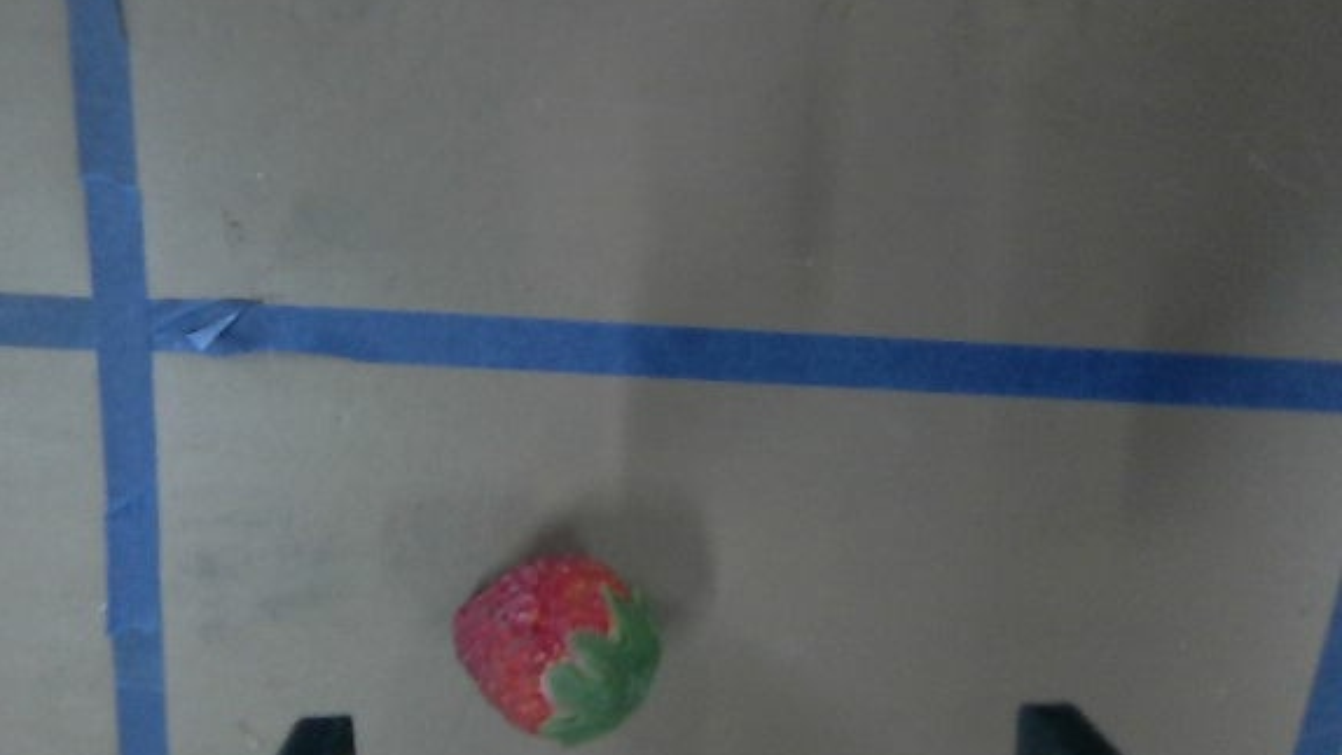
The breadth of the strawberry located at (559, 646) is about 3.1cm.
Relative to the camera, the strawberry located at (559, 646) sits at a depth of 18.3cm.
